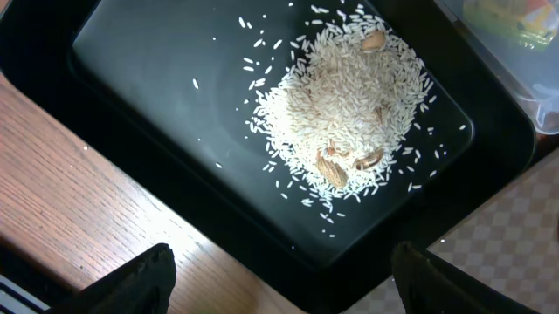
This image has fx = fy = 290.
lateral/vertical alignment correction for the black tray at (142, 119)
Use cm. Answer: 9.8 cm left, 0.9 cm up
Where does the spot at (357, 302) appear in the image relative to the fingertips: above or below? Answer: below
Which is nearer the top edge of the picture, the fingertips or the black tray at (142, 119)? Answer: the black tray at (142, 119)
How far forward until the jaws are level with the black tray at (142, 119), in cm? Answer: 12.0 cm
